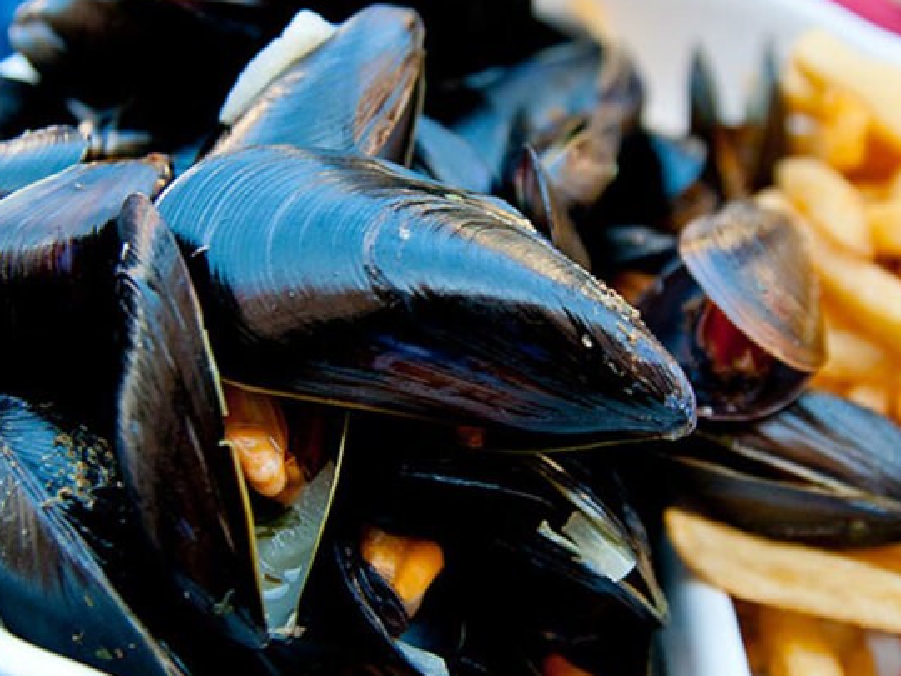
> Measure the width of the mussel located at <411, 301> from the image. Use cm.
Close to 2.7 centimetres.
> What is the longest measurement of the mussel located at <411, 301> in cm?
About 6.6 centimetres.
> Looking at this photo, is the golden french fry located at <838, 586> or the mussel located at <411, 301> farther from where the picture was taken?
The golden french fry is the more distant one.
